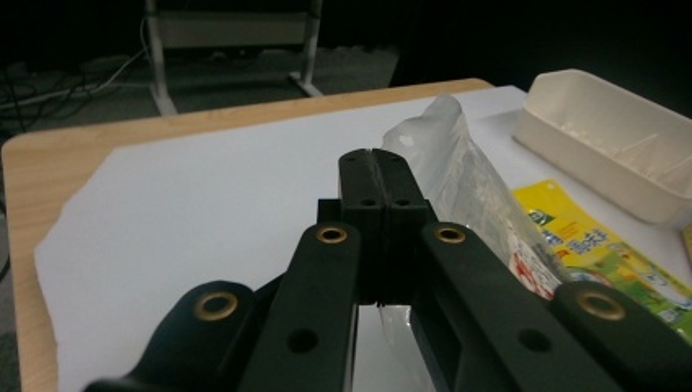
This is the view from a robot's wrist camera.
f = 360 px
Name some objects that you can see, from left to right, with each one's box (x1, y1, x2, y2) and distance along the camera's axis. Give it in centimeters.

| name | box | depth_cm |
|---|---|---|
| white paper sheet | [36, 87, 692, 392] | 28.0 |
| yellow plastic package | [514, 180, 692, 343] | 35.1 |
| white plastic bin | [514, 70, 692, 225] | 47.6 |

